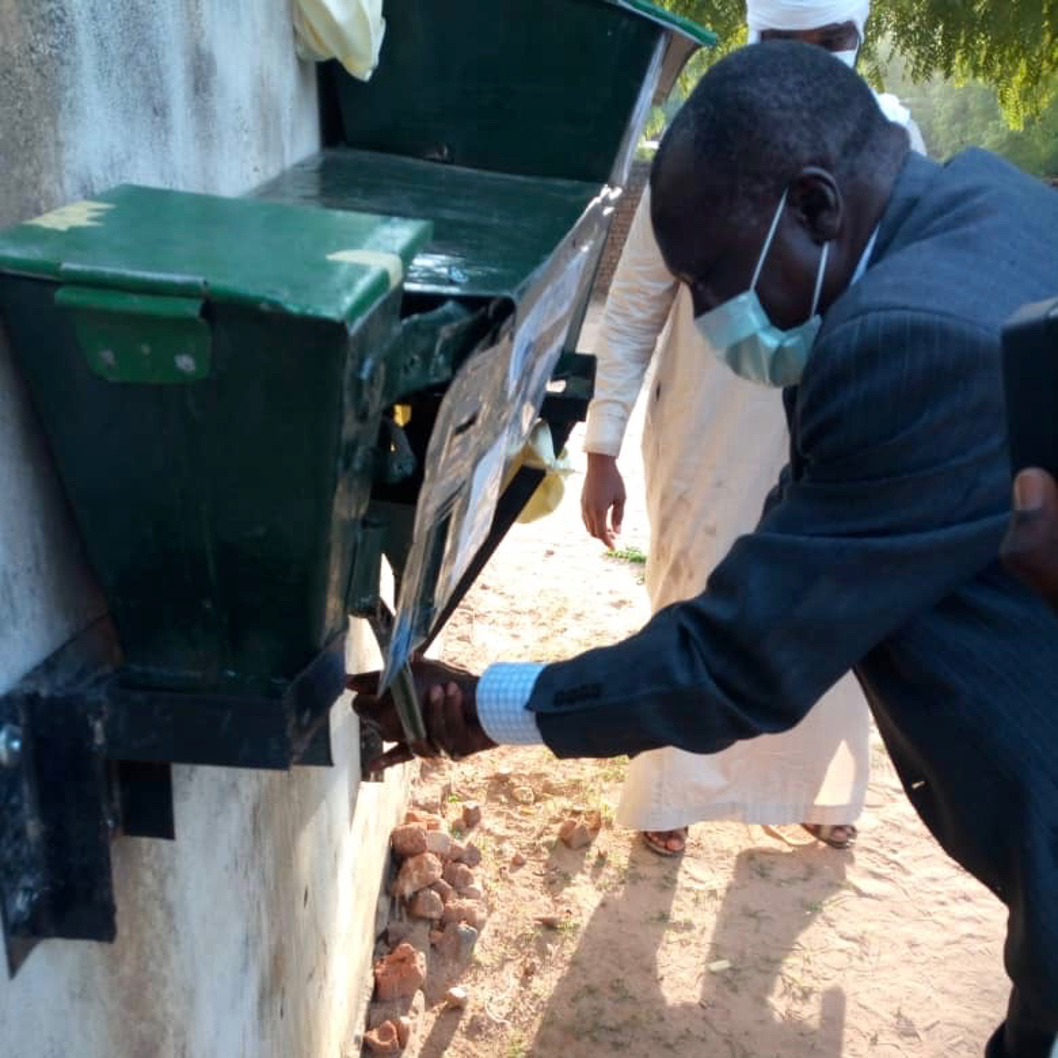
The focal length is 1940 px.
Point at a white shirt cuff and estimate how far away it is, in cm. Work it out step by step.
Position in the image: (509, 703)
Endpoints: (505, 662), (512, 745)
Size in pixels = sqrt((512 - 505)^2 + (745 - 662)^2) = 83 px
Physical size: about 8.4 cm
Distance from the camera = focal length * physical size / size in pixels = 1940 * 8.4 / 83 = 196.3 cm
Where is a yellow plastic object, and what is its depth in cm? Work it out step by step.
Position in the image: (551, 468)
Endpoints: (541, 517), (543, 422)
Size in pixels = sqrt((543 - 541)^2 + (517 - 422)^2) = 95 px
Physical size: about 11.4 cm
Distance from the camera = focal length * physical size / size in pixels = 1940 * 11.4 / 95 = 232.8 cm
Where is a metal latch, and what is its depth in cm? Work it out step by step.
Position in the image: (139, 335)
Endpoints: (56, 304), (210, 357)
Size in pixels = sqrt((210 - 56)^2 + (357 - 304)^2) = 163 px
Physical size: about 11.6 cm
Distance from the camera = focal length * physical size / size in pixels = 1940 * 11.6 / 163 = 138.1 cm
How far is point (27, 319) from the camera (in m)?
1.393
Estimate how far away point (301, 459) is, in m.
1.438
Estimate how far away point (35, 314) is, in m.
1.389
